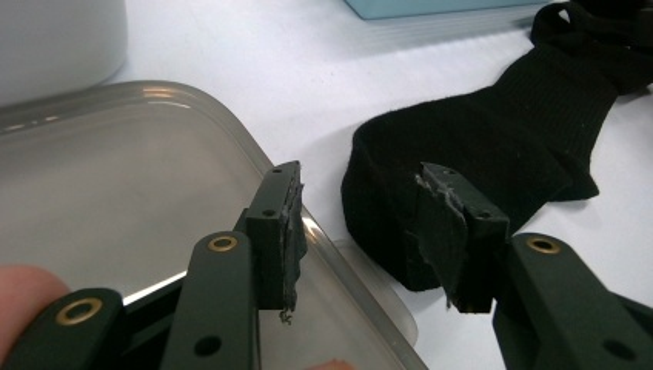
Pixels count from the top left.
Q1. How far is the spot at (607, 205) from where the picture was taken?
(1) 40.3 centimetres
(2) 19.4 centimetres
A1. 2

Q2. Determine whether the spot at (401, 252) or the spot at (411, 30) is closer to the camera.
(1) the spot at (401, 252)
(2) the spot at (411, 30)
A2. 1

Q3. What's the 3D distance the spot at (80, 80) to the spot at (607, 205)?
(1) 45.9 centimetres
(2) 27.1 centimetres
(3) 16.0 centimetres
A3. 2

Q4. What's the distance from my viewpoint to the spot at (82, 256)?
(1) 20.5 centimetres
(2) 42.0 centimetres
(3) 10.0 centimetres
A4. 3

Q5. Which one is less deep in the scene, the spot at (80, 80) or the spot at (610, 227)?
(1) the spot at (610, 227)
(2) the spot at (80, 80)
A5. 2

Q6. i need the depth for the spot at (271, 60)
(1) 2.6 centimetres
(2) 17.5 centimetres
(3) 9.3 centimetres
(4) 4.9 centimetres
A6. 2

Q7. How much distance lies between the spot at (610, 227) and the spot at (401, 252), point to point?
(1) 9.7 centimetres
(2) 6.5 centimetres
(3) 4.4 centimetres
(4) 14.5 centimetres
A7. 4

